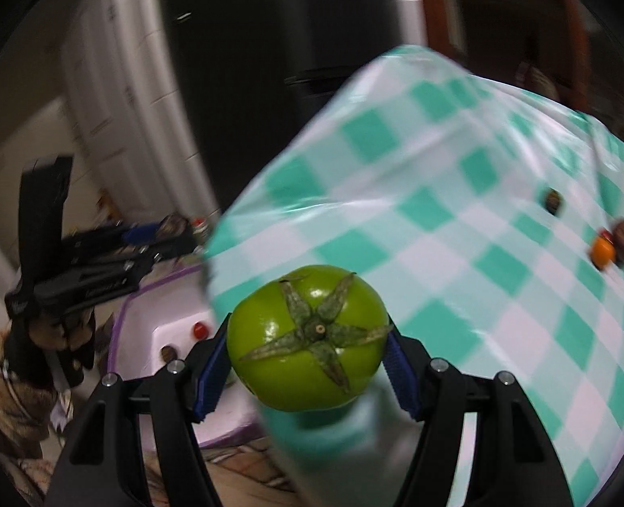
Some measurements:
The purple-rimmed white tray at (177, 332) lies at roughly 43.6 centimeters from the camera.
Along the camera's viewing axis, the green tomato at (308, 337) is 8.1 centimeters out.
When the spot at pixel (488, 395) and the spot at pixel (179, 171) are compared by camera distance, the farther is the spot at pixel (179, 171).
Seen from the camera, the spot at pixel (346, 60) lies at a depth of 45.8 centimeters.
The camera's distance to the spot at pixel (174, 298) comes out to 44.6 centimeters.
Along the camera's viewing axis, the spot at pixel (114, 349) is 29.7 centimeters out.
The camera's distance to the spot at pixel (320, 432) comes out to 13.1 centimeters.
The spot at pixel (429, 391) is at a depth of 6.5 centimeters.
